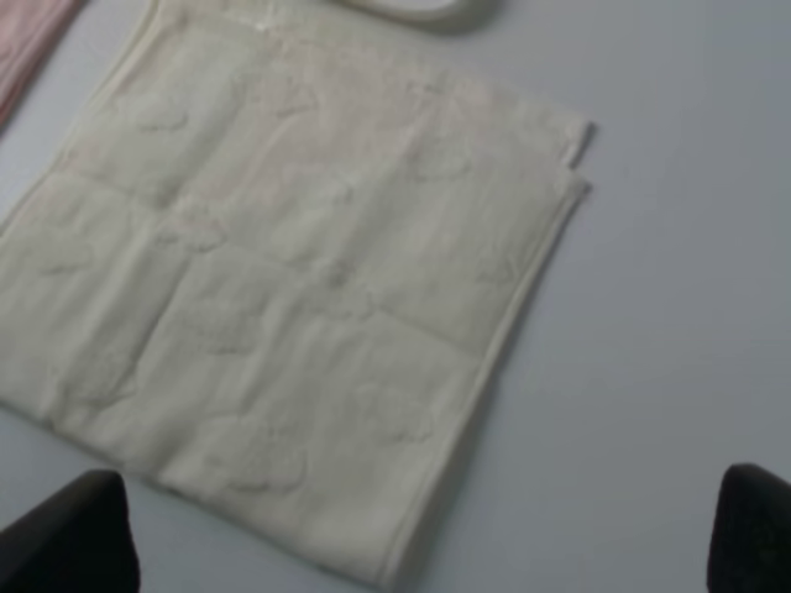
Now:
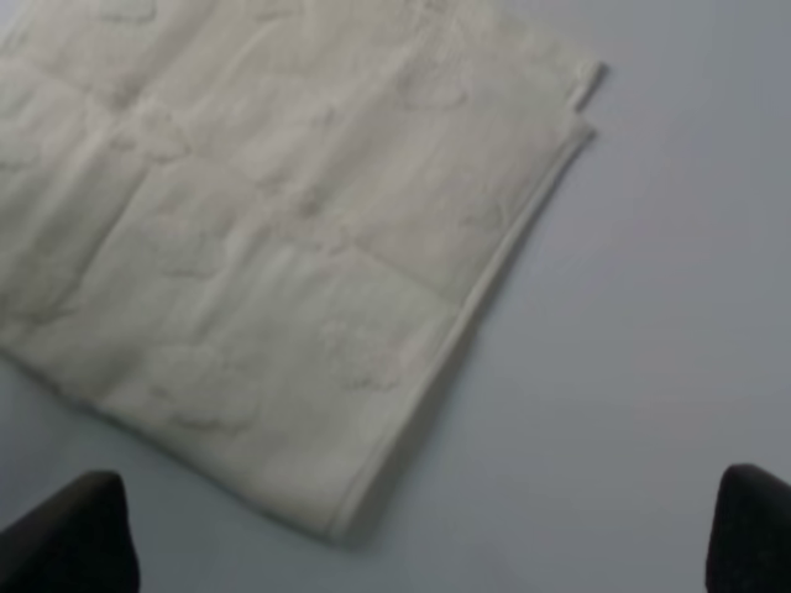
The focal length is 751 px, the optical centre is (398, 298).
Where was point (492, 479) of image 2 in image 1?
[528, 519]
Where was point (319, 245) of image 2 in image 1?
[348, 312]
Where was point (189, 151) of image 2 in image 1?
[225, 239]
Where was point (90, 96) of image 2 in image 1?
[134, 200]
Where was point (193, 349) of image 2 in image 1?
[241, 418]
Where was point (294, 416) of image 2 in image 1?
[338, 473]
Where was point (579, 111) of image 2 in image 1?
[573, 168]
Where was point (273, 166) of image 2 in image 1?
[301, 245]
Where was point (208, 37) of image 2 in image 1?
[234, 137]
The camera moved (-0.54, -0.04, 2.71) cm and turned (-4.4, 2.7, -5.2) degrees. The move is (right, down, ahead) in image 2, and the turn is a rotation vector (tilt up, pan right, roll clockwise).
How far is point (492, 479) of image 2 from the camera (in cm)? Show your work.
Same point in image 1: (528, 519)
Lens distortion: small
With the camera's turn undone = (528, 519) rotated by (4.4, -2.7, 5.2) degrees = (472, 465)
Disparity in x = 472 - 492 = -20 px
Pixels from centre = 472 - 398 = 74 px
Depth = (focal length × move right - pixels from centre × move ahead) / disparity = (751 × (-0.54) - 74 × 2.71) / (-20) = (-405.54 - 200.54) / (-20) = -606.08 / (-20) = 30.3 cm
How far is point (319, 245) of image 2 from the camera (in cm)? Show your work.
Same point in image 1: (348, 312)
Lens distortion: small
With the camera's turn undone = (348, 312) rotated by (4.4, -2.7, 5.2) degrees = (314, 248)
Disparity in x = 314 - 319 = -5 px, too small to triangulate
Estimated depth ≈ 32.8 cm
